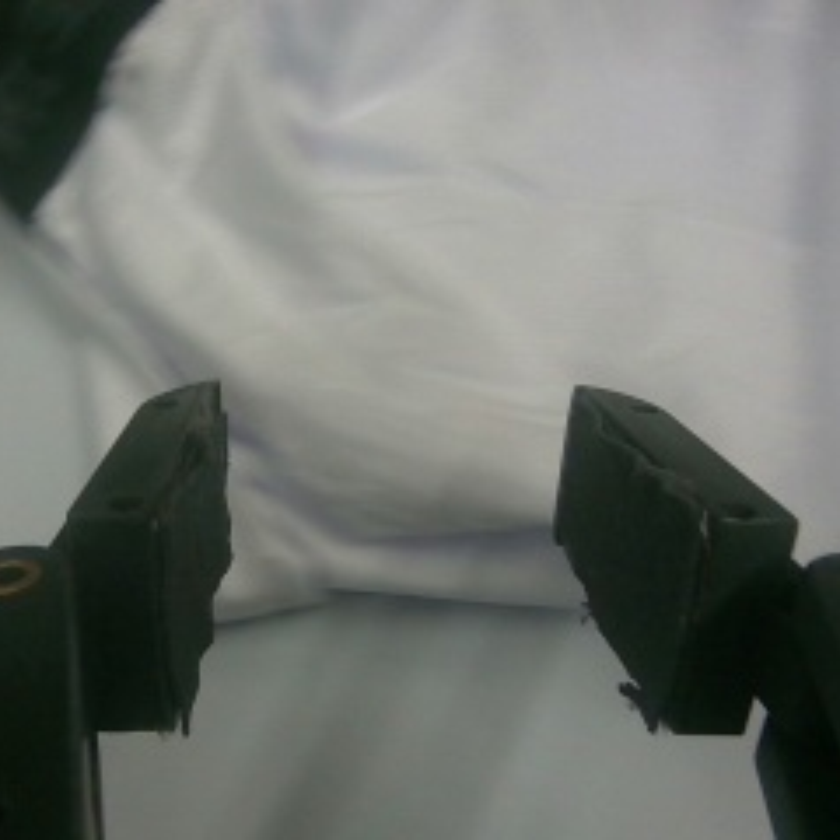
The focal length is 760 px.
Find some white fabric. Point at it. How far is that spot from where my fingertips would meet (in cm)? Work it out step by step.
Where the fingertips would meet: at (390, 471), depth ~ 11.4 cm
White fabric: at (404, 222), depth ~ 21.7 cm
Ahead = object depth - fingertip depth = 21.7 - 11.4 = 10.3 cm
Right of the fingertips ~ 1.3 cm
Down from the fingertips ~ -6.4 cm
Straight-line distance = sqrt(ahead**2 + right**2 + down**2) = sqrt(10.3**2 + 1.3**2 + (-6.4)**2) = 12.2 cm
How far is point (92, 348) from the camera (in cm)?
22.2
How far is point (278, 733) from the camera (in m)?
0.173
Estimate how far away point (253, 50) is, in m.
0.237
